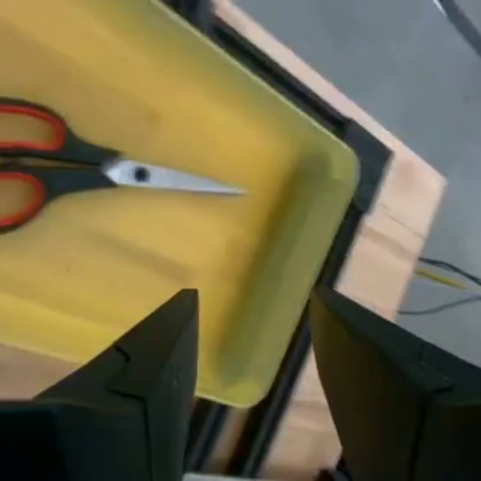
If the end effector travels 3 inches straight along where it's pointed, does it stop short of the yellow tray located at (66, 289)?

yes

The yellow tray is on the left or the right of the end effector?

left

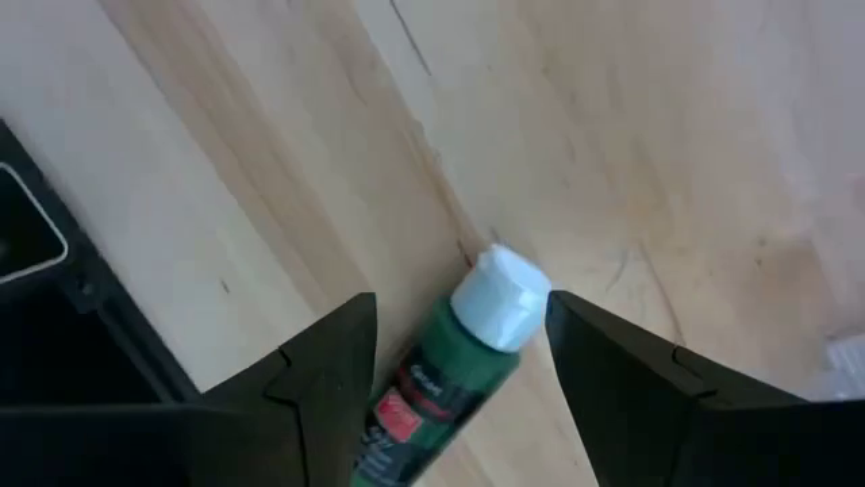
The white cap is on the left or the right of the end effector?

right

